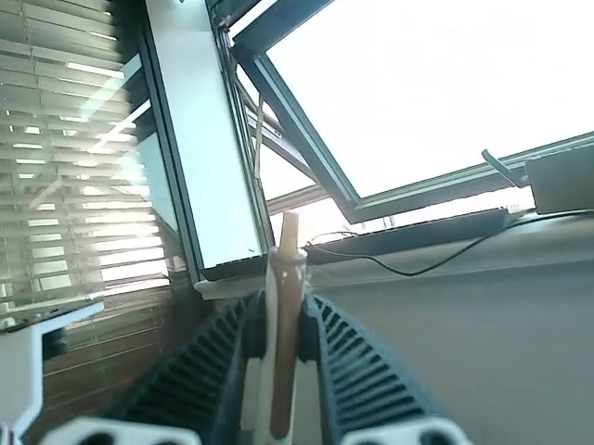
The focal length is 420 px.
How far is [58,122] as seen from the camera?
0.607 m

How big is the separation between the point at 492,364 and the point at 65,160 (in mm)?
612

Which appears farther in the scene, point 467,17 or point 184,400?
point 467,17

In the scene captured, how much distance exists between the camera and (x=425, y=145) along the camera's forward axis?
31.25 inches

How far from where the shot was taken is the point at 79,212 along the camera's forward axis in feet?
2.008

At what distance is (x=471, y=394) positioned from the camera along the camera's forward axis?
440 millimetres

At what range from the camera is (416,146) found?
2.644ft

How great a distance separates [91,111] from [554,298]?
0.656m

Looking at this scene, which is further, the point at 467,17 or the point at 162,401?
the point at 467,17

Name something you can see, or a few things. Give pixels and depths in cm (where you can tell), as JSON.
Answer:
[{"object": "pen", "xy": [281, 370], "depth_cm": 12.2}, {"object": "window", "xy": [436, 92]}]

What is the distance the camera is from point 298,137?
2.914 feet

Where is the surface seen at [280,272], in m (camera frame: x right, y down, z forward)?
(-0.008, 0.014, 0.118)

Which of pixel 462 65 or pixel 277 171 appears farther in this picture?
pixel 277 171

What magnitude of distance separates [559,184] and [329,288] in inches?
11.35

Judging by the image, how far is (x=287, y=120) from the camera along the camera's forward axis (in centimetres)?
86.3

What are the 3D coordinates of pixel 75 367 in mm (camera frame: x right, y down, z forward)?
(-316, 197, 571)

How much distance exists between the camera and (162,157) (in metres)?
0.702

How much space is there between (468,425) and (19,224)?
603mm
